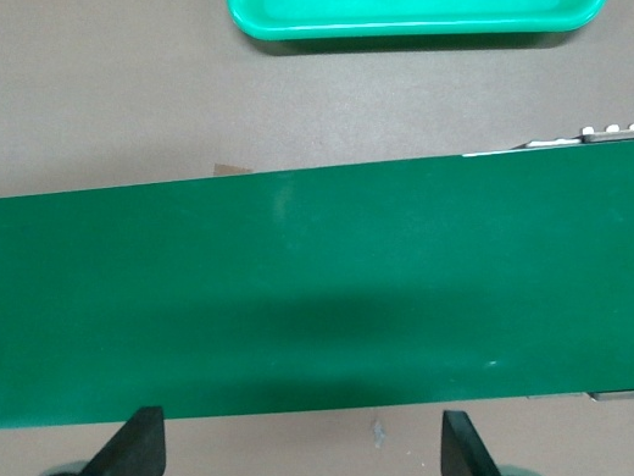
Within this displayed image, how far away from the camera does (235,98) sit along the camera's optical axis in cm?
35.4

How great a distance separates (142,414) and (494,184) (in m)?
0.220

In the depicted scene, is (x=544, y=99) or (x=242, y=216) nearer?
(x=242, y=216)

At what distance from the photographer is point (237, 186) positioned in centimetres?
28.5

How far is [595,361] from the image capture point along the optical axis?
0.273m

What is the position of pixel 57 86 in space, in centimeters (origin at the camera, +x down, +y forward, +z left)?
(-11.5, 36.6, 19.6)

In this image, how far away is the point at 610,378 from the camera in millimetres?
273

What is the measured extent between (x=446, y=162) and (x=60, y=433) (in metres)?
0.367

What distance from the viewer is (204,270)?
291 millimetres

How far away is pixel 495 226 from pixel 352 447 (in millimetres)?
208

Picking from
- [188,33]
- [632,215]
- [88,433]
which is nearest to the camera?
[632,215]

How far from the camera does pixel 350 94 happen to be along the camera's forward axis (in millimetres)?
346

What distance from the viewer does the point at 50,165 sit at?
37.1 cm

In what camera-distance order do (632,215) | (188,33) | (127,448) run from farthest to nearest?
1. (188,33)
2. (632,215)
3. (127,448)

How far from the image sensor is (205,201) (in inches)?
11.32

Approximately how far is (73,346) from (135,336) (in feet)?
0.136

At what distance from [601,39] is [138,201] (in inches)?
13.14

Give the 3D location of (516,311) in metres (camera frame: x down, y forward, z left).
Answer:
(0.044, 0.276, -0.119)

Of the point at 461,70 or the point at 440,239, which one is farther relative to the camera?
the point at 461,70

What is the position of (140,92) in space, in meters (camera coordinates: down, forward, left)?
(-0.109, 0.361, 0.131)

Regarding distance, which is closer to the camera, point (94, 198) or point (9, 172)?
point (94, 198)

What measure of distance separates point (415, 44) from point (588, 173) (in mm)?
152

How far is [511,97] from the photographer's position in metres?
0.335
